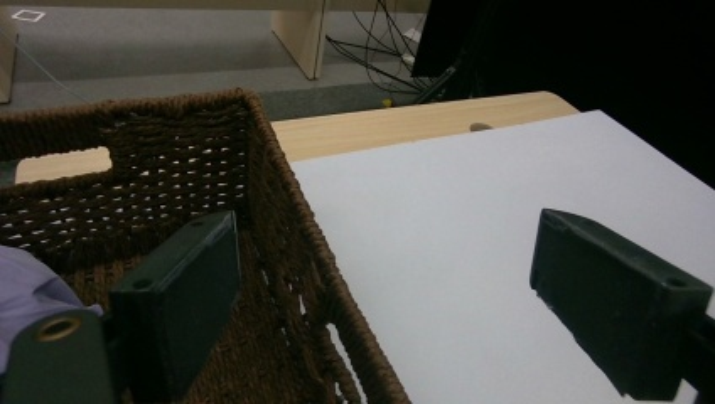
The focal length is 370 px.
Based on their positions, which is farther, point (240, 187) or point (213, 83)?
point (213, 83)

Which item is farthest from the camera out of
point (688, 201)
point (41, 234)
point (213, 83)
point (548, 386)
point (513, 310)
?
point (213, 83)

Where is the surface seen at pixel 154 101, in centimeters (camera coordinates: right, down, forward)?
(-12.4, -6.1, 22.2)

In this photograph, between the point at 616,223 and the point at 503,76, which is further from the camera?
the point at 503,76

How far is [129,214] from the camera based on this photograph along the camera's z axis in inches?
10.57

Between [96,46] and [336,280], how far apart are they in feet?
6.951

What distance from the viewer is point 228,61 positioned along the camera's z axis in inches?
72.85

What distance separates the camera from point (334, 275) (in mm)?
173

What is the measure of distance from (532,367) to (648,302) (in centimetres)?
26.3

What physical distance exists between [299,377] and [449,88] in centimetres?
151.6

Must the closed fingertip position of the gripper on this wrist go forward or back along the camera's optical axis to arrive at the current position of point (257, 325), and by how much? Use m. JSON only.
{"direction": "forward", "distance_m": 0.142}

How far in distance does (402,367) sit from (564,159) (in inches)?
15.47

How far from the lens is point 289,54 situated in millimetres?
2020

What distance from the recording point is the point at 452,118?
0.556 metres

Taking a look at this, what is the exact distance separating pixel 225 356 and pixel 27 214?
0.511 ft

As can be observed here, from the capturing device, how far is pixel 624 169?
0.518 m

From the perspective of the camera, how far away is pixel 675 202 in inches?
19.01

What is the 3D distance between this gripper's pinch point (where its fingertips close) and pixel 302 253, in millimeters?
93

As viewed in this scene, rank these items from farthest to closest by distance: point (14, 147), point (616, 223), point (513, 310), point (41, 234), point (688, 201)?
point (688, 201), point (616, 223), point (513, 310), point (41, 234), point (14, 147)

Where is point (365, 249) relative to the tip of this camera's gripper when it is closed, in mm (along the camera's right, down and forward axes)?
(-3, 35, 215)

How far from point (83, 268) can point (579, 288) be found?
312 millimetres

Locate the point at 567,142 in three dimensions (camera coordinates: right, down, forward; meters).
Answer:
(0.310, -0.089, 0.538)

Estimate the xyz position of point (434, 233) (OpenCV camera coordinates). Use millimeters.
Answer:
(75, 30, 360)

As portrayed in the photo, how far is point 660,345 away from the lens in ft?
0.201

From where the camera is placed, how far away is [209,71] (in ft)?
5.762

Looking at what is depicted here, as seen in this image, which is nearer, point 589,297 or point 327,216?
point 589,297

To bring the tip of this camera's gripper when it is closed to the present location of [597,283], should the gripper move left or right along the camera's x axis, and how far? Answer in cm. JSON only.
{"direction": "right", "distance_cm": 3.7}
